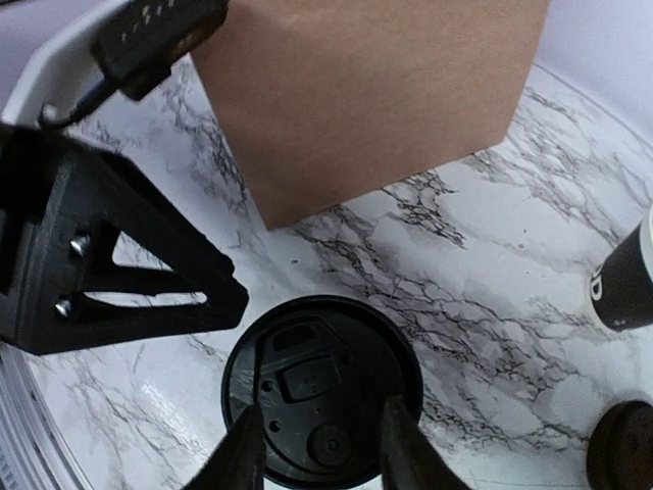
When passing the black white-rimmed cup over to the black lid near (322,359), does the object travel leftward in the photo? yes
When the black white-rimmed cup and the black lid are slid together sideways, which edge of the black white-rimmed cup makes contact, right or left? left
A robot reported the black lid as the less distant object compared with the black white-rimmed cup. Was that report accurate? yes
